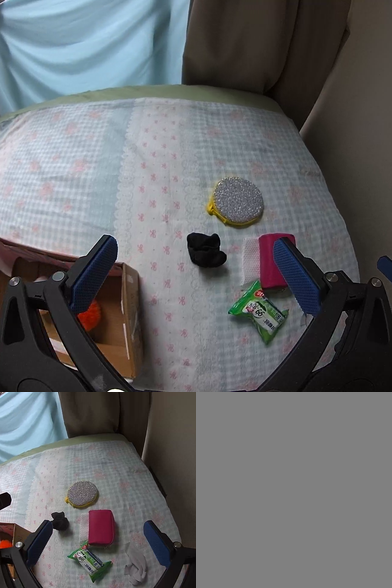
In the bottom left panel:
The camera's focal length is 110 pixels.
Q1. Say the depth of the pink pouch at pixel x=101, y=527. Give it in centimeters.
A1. 26.9 cm

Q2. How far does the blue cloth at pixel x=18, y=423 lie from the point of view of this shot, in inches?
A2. 24.5 in

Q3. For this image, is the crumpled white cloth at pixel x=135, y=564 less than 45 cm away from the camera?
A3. yes

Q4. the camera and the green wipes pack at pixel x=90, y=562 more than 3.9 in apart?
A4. yes

